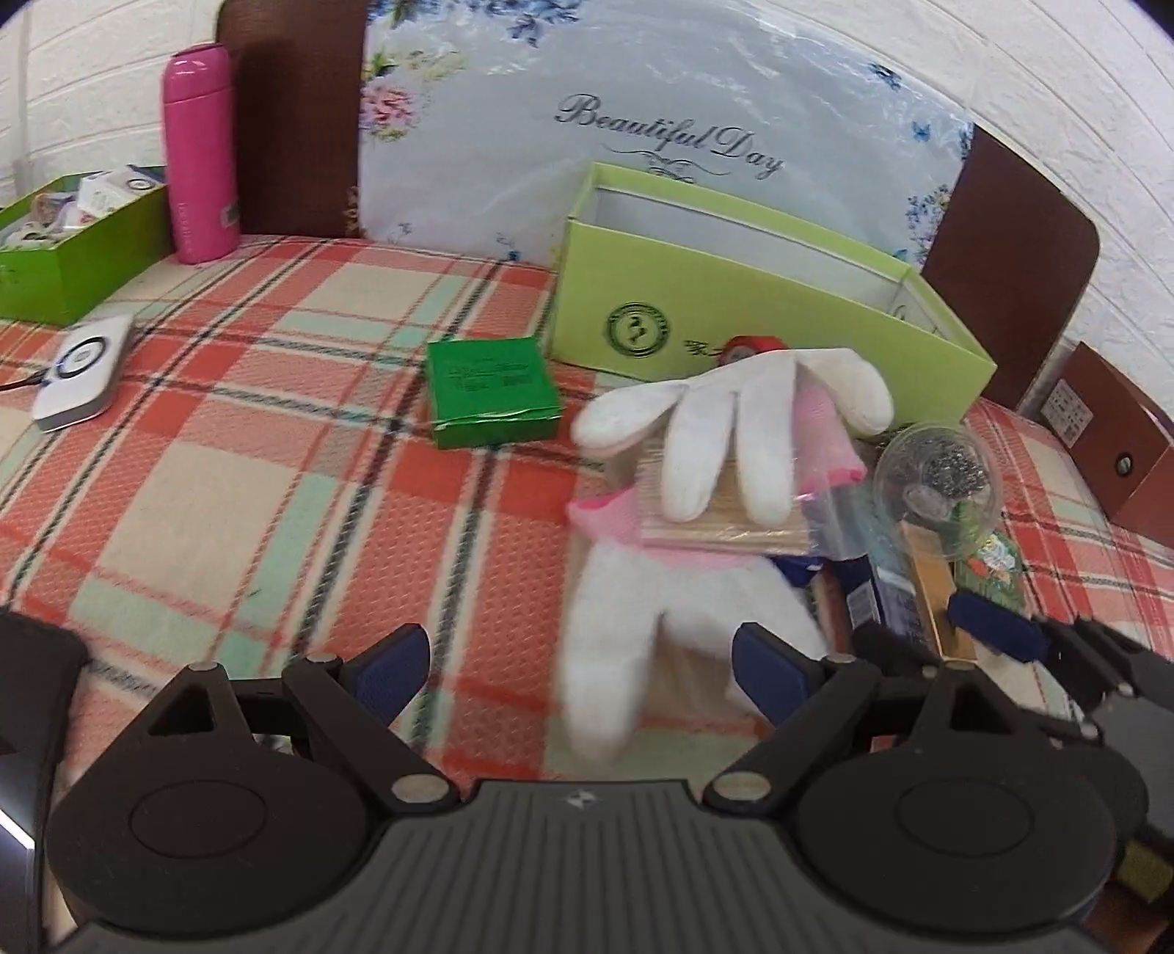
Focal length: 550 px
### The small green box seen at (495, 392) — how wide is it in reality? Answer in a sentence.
Edge to edge, the small green box seen at (495, 392) spans 6.0 cm.

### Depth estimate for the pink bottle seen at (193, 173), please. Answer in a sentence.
The camera is separated from the pink bottle seen at (193, 173) by 30.2 cm.

